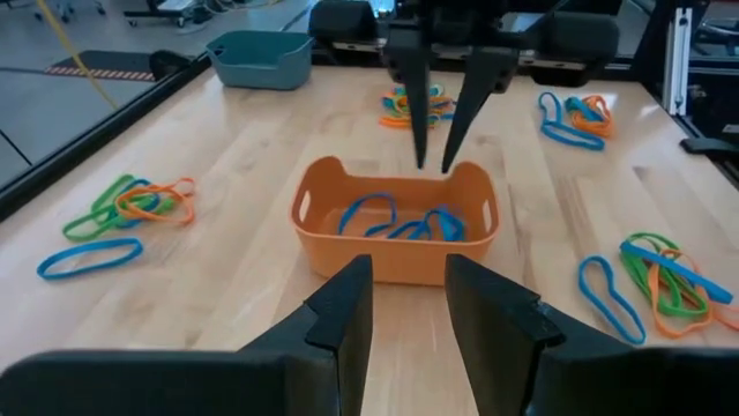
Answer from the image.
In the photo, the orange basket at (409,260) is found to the right of the gripper.
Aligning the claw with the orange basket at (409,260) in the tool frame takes 15 mm to the right and 68 mm down.
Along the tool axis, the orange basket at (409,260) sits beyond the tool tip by 142 mm.
